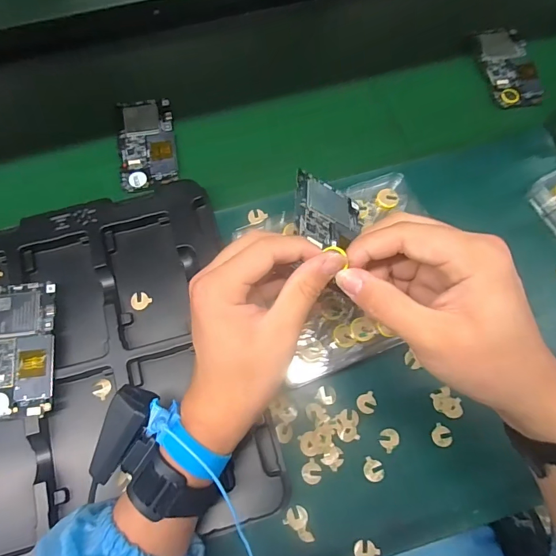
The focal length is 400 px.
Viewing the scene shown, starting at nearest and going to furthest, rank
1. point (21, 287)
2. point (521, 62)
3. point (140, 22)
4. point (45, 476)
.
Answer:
point (45, 476)
point (21, 287)
point (521, 62)
point (140, 22)

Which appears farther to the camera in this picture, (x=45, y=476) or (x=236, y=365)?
(x=45, y=476)

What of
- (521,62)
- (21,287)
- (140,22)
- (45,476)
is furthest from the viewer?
(140,22)

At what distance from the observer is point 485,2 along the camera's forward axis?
83.4cm

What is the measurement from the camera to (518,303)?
0.770 ft

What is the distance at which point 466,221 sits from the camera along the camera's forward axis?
1.610ft

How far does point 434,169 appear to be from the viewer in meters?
0.510

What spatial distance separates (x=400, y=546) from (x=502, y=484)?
0.105 meters

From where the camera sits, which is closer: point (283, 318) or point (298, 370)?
point (283, 318)

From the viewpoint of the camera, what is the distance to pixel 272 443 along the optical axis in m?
0.353

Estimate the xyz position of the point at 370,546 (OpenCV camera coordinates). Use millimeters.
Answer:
(78, 227, 332)

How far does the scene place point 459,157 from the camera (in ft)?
1.661

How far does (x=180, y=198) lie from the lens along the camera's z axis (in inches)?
16.56

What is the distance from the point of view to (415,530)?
0.337m

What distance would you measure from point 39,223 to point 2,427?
0.197 m

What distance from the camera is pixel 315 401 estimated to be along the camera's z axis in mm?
370

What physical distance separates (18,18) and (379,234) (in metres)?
0.910

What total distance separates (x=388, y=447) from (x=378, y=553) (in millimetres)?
85

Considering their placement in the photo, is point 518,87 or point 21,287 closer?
point 21,287

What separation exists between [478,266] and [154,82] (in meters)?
0.679

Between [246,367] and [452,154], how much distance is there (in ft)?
1.324

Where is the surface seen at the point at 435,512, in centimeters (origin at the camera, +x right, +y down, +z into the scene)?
(13.4, 20.2, 34.3)

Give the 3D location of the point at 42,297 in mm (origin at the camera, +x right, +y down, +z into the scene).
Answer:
(-226, 19, 364)
